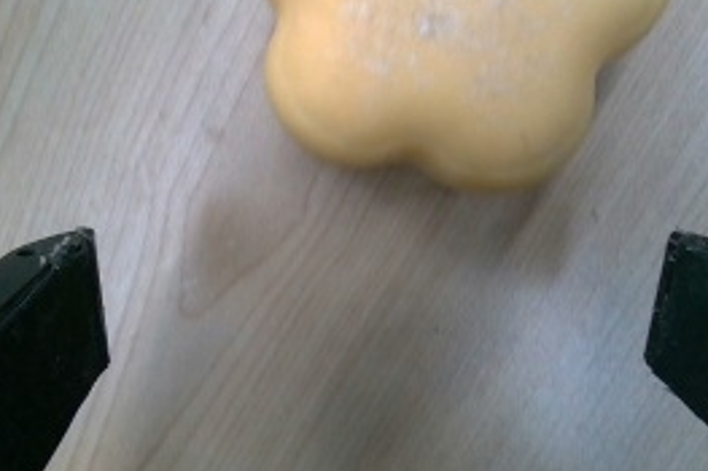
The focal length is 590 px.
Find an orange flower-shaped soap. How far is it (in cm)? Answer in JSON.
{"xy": [456, 22], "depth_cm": 8.1}
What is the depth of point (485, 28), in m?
0.081
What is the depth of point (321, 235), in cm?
12.2
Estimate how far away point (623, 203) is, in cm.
11.6
